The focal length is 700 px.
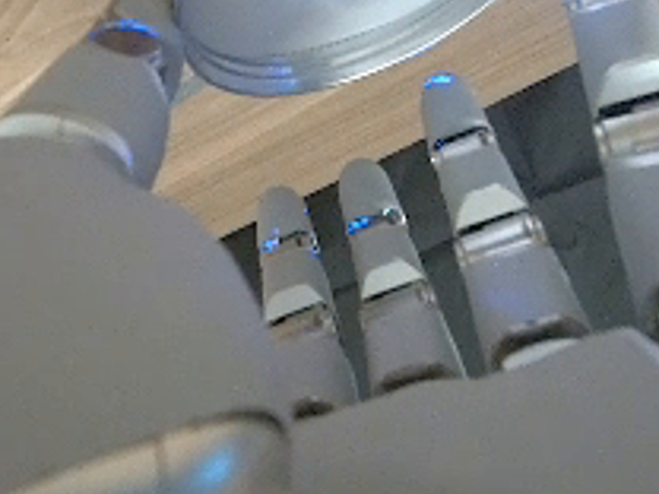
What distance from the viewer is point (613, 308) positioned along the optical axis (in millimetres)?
610

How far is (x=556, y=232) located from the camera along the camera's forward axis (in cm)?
61.6

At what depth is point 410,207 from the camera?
25.68 inches

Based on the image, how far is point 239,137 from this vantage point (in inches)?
18.42
